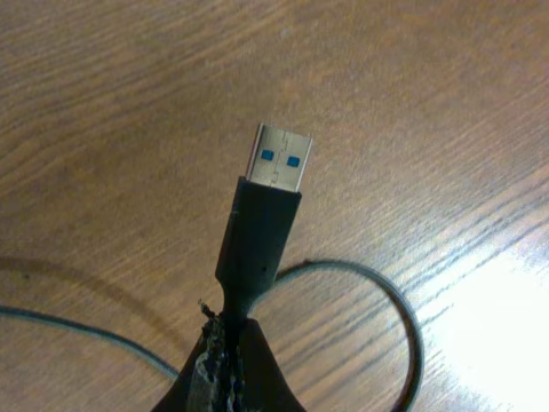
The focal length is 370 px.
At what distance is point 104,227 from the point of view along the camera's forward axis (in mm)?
172

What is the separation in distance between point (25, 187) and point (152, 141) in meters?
0.064

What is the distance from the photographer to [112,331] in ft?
0.545

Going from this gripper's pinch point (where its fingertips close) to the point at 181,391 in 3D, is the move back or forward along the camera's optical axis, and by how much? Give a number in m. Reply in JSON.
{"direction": "back", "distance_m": 0.034}

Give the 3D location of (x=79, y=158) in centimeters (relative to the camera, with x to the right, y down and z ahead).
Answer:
(-9.6, -2.3, 17.3)

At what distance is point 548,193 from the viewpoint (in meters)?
0.231

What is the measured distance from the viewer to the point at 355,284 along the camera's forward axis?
19.6 cm

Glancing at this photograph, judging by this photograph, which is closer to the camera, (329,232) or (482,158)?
(329,232)

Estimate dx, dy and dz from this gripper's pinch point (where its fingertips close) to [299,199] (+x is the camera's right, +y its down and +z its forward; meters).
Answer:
(0.015, -0.035, -0.008)

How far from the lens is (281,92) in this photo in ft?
0.664

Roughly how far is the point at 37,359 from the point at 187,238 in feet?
0.284

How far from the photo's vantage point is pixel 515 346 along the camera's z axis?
0.212m

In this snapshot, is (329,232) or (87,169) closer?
(87,169)

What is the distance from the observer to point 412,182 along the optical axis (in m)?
0.212

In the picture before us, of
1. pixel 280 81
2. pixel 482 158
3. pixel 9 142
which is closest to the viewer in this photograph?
pixel 9 142

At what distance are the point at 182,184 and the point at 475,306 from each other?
169 mm

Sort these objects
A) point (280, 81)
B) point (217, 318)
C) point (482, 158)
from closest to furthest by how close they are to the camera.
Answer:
point (217, 318)
point (280, 81)
point (482, 158)

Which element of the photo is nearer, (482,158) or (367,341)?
(367,341)

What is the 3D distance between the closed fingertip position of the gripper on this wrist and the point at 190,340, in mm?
90

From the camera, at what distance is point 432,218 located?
21.2 centimetres

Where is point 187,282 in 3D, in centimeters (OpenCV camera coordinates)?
(-4.3, 3.7, 17.7)

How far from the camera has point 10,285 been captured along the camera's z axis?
159 mm

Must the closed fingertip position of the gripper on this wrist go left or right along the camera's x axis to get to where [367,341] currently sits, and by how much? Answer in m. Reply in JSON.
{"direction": "right", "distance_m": 0.057}

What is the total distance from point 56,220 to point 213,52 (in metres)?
0.118

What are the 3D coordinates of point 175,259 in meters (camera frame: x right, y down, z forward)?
(-0.048, 0.026, 0.177)

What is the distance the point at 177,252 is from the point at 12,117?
105mm

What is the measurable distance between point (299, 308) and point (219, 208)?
6.4cm
